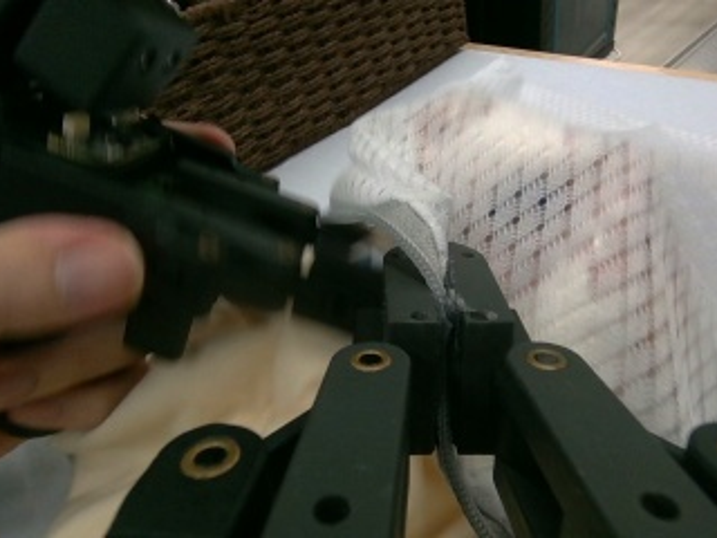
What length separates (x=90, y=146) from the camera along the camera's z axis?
0.435ft

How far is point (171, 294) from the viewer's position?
0.444 ft

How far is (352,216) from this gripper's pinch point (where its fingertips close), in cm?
4.0

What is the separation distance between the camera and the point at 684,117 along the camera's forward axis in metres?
0.320

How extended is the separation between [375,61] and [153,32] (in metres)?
0.318

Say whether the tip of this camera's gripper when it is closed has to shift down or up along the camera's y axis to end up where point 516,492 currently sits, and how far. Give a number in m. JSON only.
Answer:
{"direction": "down", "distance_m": 0.026}

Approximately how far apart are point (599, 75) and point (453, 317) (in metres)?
0.403

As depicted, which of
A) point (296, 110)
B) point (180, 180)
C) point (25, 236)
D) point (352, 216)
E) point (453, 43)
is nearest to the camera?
point (25, 236)

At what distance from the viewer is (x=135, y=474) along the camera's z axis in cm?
21.6

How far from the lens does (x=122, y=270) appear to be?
4.74 inches

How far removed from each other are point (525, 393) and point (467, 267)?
3.8 cm

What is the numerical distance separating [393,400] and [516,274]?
0.106 meters

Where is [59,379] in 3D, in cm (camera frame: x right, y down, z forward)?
(-8.6, 3.2, 14.9)

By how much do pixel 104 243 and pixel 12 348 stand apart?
0.049 meters

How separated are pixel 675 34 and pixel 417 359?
2043mm

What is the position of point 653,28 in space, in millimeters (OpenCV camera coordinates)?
(1076, -880, 1674)

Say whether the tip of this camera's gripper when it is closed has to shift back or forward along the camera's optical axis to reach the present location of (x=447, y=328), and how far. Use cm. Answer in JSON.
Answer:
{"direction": "back", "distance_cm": 2.7}

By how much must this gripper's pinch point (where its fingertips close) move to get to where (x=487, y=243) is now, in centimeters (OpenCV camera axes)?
(2.4, -1.5, 4.8)

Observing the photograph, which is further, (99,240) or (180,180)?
(180,180)

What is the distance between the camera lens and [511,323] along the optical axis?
0.255 ft

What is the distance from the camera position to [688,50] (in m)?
1.476

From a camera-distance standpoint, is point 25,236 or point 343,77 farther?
point 343,77

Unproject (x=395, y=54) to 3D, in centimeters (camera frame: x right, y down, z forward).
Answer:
(3.3, -18.8, 42.5)

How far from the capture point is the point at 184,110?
0.326 metres

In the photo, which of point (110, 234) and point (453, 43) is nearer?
point (110, 234)

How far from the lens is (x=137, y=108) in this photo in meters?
0.149

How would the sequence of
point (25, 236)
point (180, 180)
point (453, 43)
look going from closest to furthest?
point (25, 236) → point (180, 180) → point (453, 43)
